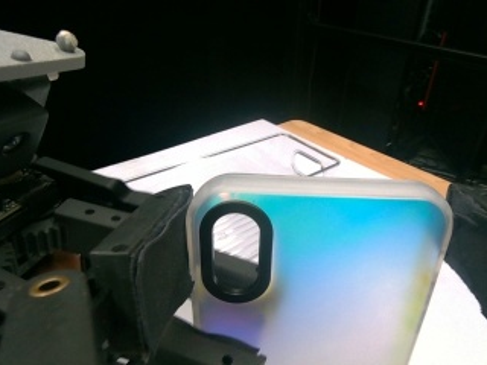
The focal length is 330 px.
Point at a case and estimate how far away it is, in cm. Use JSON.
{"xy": [327, 306], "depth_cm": 8.6}
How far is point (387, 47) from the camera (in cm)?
113.8
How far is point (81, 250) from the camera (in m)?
0.13
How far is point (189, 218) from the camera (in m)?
0.08
